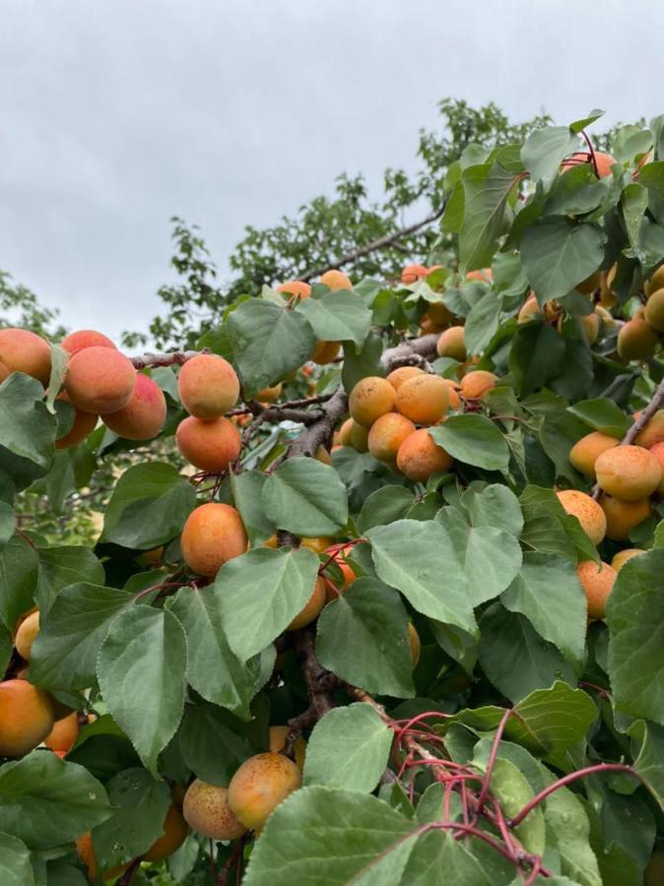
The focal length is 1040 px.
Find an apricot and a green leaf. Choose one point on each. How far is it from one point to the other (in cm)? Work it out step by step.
Apricot: at (261, 788), depth ≈ 57.8 cm
Green leaf: at (145, 677), depth ≈ 56.3 cm
Gap across the image ≈ 8.9 cm
Depth gap = 57.8 - 56.3 = 1.5 cm
Distance = sqrt(gap across the image^2 + depth gap^2) = sqrt(8.9^2 + 1.5^2) = 9.0 cm
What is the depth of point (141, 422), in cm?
67.2
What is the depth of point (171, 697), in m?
0.55
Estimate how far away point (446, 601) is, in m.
0.57
